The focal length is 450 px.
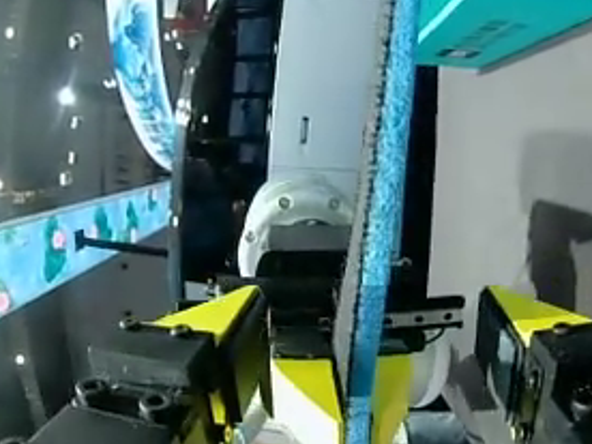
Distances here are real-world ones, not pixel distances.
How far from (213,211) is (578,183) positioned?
2549 mm

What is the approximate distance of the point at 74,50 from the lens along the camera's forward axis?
18.301 feet

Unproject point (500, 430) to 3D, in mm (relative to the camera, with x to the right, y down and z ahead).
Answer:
(266, 308, 547)

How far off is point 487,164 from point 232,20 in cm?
238.4

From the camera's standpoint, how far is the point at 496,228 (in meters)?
0.605

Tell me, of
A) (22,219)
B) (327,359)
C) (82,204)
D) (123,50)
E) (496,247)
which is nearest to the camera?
(327,359)

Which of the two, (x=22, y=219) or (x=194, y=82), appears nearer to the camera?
(x=194, y=82)

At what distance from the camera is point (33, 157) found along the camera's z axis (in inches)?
211.45

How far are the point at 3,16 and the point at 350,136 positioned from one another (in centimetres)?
468.1

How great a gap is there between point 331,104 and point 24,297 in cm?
512.6

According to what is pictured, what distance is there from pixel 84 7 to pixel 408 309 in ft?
22.369

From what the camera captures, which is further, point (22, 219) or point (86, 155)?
point (86, 155)

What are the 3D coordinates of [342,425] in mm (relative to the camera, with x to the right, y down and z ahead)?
(10, 56, 115)

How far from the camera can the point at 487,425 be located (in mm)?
594

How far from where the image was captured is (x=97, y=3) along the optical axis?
18.607 ft

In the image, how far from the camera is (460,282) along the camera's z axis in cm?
76.8

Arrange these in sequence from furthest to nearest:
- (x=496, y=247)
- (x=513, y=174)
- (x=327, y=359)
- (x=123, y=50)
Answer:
1. (x=123, y=50)
2. (x=496, y=247)
3. (x=513, y=174)
4. (x=327, y=359)

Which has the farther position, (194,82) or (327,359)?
(194,82)

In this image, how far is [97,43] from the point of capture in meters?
5.927

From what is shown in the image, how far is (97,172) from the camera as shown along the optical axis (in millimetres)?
6598

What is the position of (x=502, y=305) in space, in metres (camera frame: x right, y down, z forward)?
(0.046, 0.021, 0.097)

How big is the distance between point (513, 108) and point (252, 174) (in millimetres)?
2318

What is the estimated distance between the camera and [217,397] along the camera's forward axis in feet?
0.281
